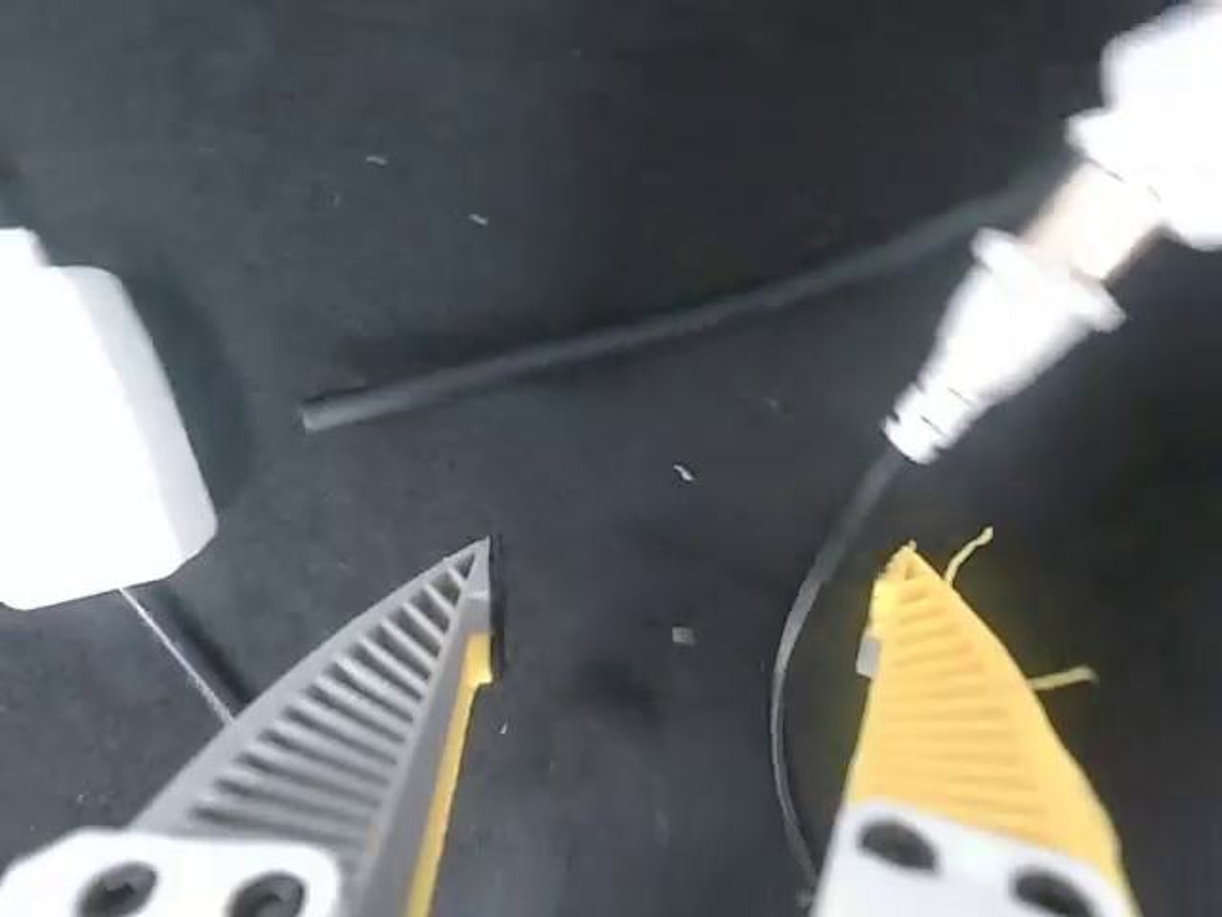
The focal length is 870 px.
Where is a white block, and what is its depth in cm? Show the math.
Location: (86, 449)
Endpoints: (108, 274), (108, 591)
Apparent size = 591 − 274 = 317 px
Actual size ≈ 5.1 cm
Distance from the camera = focal length × actual size ÷ apparent size = 870 × 5.1 ÷ 317 = 14.0 cm
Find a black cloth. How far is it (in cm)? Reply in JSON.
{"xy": [631, 153], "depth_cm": 14.0}
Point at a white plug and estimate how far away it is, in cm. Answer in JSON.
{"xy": [1009, 316], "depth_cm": 14.8}
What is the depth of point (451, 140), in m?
0.139
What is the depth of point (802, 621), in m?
0.169
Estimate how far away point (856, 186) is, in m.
0.142
